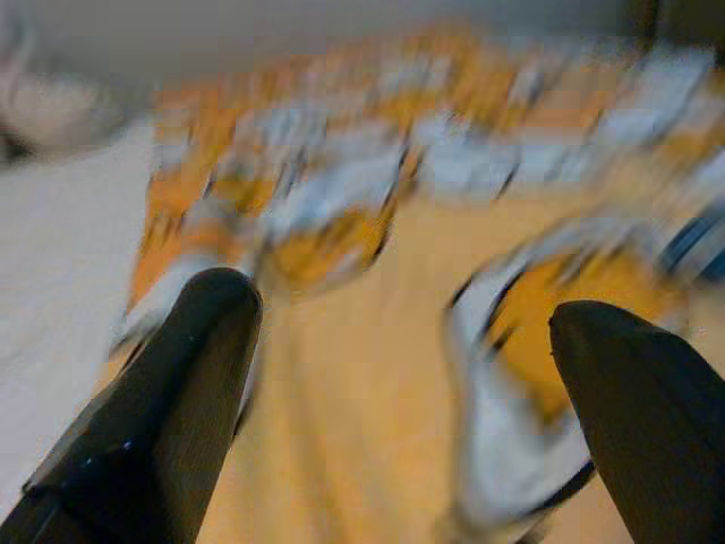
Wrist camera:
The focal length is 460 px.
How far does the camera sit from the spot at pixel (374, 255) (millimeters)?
The camera is 413 millimeters from the spot at pixel (374, 255).

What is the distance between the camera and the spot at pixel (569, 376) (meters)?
Maybe 0.099 meters.

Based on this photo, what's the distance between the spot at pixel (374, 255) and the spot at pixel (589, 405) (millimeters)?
The distance is about 326 millimeters.

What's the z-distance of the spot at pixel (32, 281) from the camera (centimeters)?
About 53.8 centimeters from the camera.

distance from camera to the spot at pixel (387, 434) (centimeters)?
About 26.1 centimeters from the camera.

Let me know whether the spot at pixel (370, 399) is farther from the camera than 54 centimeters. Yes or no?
No

